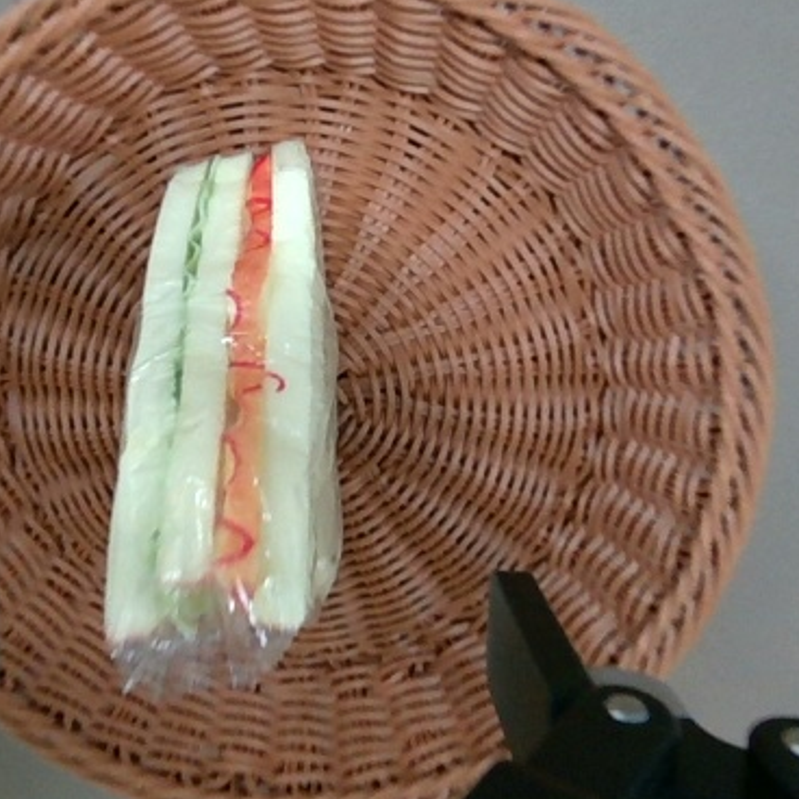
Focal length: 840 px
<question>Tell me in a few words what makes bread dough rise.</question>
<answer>gas produced by yeast</answer>
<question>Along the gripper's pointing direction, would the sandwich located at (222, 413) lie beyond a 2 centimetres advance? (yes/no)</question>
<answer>Yes</answer>
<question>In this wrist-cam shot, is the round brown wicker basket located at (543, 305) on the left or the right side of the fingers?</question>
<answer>Right, as far as I can tell.</answer>
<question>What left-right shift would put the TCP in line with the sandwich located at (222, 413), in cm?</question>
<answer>Probably 1.0 centimetres to the left.</answer>
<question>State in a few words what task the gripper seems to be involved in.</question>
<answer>picking up or placing a wrapped sandwich</answer>
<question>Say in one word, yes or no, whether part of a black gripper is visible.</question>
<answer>yes</answer>
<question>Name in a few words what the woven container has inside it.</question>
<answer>a sandwich in clear wrap</answer>
